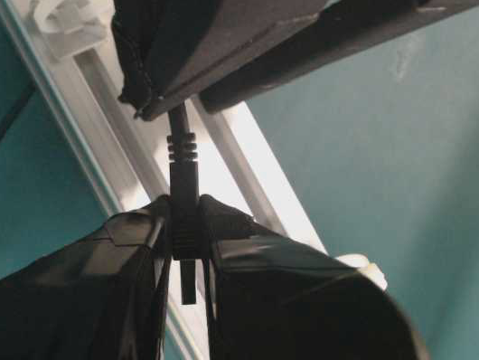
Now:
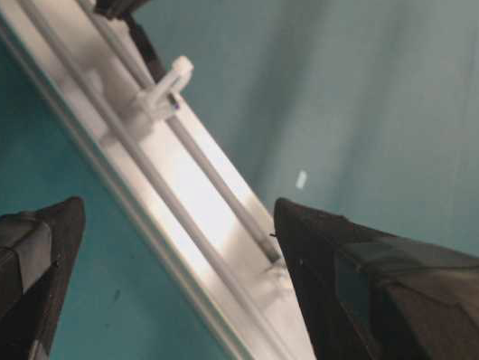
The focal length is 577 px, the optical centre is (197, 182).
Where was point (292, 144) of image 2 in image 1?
[478, 312]
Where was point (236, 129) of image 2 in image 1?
[400, 289]
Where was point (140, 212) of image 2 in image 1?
out of view
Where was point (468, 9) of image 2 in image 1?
out of view
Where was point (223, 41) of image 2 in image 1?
[397, 140]
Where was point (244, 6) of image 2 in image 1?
[433, 82]
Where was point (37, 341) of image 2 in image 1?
on the gripper
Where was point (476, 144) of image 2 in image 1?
out of view
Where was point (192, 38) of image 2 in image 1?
[352, 134]
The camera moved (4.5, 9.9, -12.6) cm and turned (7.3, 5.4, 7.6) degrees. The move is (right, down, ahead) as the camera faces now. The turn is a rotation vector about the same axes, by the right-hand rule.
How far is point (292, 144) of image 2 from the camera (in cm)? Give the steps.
Same point in image 1: (478, 312)
Lens distortion: small
With the camera's turn undone = (478, 312) rotated by (-7.3, -5.4, -7.6) degrees = (441, 349)
Shift in y = 349 - 144 = 205 px
Pixels from centre = 349 - 182 = 167 px
Depth = (focal length * move down - pixels from centre * move ahead) / shift = (577 * 9.9 - 167 * (-12.6)) / 205 = (5712.3 - (-2104.2)) / 205 = 7816.5 / 205 = 38.1 cm
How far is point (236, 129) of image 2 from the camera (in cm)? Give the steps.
Same point in image 1: (400, 289)
Lens distortion: small
With the camera's turn undone = (400, 289) rotated by (-7.3, -5.4, -7.6) degrees = (363, 338)
Shift in y = 338 - 129 = 209 px
Pixels from centre = 338 - 182 = 156 px
Depth = (focal length * move down - pixels from centre * move ahead) / shift = (577 * 9.9 - 156 * (-12.6)) / 209 = (5712.3 - (-1965.6)) / 209 = 7677.9 / 209 = 36.7 cm
